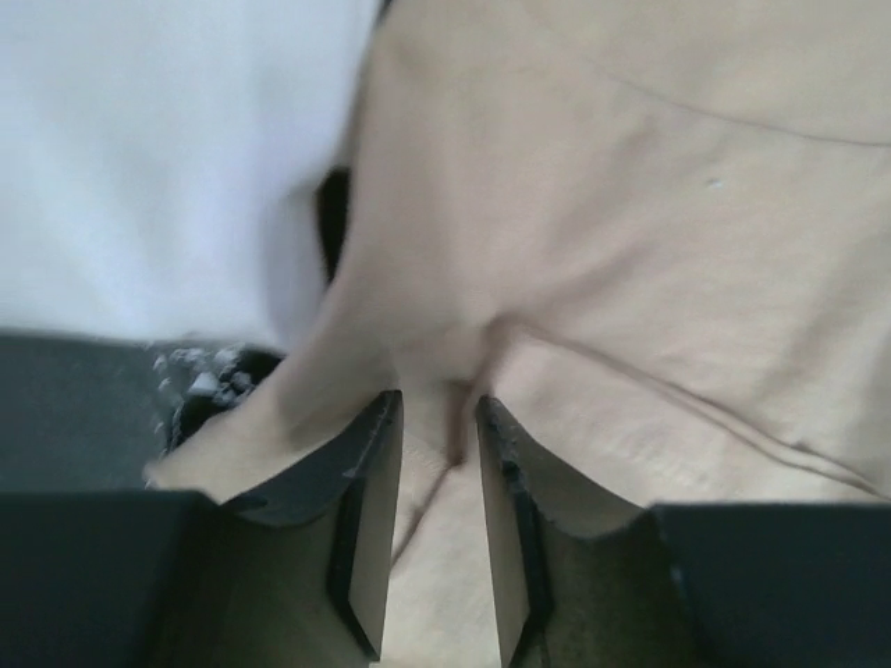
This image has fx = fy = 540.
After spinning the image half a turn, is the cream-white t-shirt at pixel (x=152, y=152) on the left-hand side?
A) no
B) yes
A
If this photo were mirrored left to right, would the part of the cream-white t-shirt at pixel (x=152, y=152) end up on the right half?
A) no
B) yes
B
